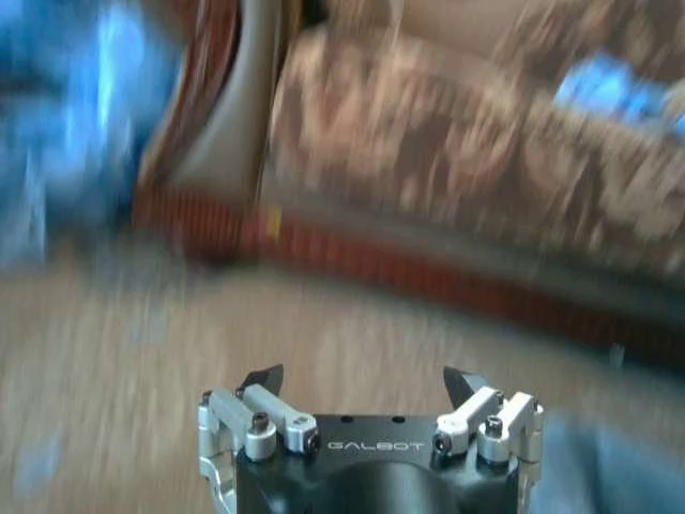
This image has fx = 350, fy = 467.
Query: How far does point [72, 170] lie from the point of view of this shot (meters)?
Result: Approximately 0.780 meters
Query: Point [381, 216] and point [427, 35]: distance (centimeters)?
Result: Approximately 85.7 centimeters
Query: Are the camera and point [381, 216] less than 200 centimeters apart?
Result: Yes
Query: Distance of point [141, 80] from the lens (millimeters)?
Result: Approximately 786 millimeters
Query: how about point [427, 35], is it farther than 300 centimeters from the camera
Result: No
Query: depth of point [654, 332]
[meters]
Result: Approximately 0.897 meters
